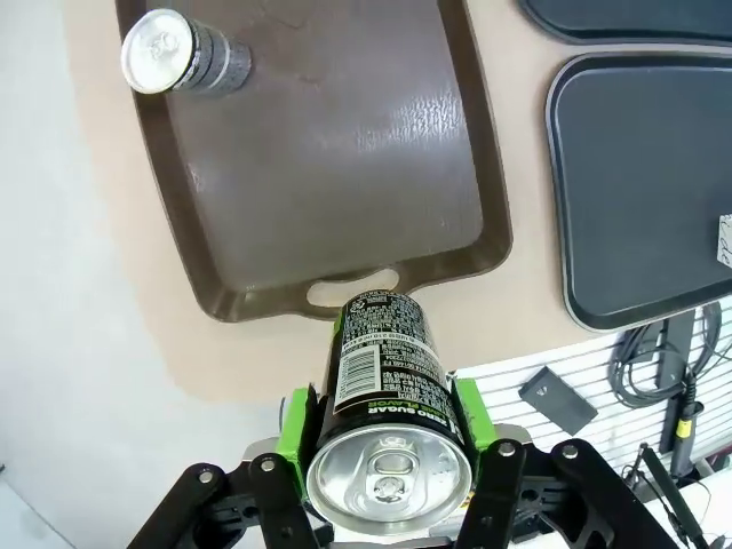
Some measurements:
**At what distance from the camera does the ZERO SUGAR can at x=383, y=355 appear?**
approximately 5.8 inches

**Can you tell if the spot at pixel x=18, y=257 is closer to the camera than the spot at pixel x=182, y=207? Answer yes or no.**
no

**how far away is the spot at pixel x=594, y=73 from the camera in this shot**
approximately 11.5 inches

